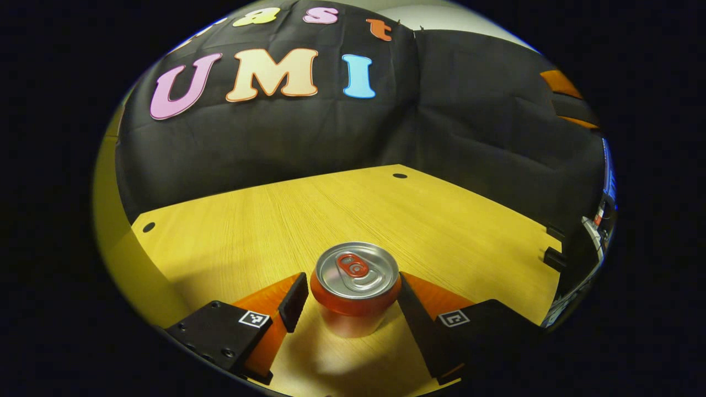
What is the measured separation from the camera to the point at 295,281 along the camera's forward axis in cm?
12.0

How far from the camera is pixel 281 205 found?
38.0cm

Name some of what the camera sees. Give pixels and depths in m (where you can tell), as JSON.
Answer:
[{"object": "green strip", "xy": [107, 220]}, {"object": "wooden table", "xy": [342, 215], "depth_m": 0.353}, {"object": "orange pop can", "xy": [357, 268], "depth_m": 0.104}]

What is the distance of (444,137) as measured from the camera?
68.8 centimetres

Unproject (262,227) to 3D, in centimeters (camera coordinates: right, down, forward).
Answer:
(-17.3, 5.7, 29.8)

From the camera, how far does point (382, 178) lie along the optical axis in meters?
0.574

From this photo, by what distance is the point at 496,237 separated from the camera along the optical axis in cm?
27.6

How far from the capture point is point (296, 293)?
109 mm

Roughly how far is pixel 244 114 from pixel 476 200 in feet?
2.709

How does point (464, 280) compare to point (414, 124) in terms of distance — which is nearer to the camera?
point (464, 280)

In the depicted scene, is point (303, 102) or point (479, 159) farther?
point (479, 159)

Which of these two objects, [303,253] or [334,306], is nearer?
[334,306]

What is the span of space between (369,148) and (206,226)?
2.292 feet

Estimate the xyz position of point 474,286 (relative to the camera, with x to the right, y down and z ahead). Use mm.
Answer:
(174, 141, 177)

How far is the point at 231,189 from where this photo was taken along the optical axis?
1.713ft

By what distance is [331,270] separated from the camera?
0.334 ft

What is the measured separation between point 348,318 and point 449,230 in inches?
11.57

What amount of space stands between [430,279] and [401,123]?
795 mm
